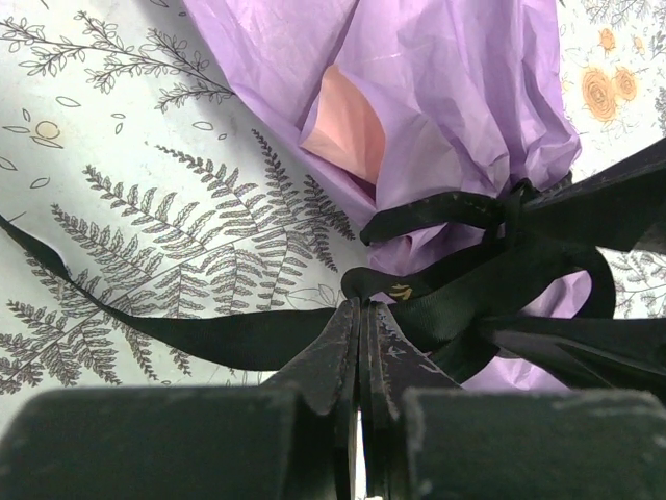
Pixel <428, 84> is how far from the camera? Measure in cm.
21.4 cm
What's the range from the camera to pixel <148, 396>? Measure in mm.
34 mm
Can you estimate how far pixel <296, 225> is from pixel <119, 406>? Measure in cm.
18.6 cm
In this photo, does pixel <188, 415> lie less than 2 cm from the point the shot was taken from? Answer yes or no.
No
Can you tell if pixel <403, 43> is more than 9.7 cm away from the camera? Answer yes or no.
Yes
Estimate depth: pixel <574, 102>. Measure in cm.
31.8 cm
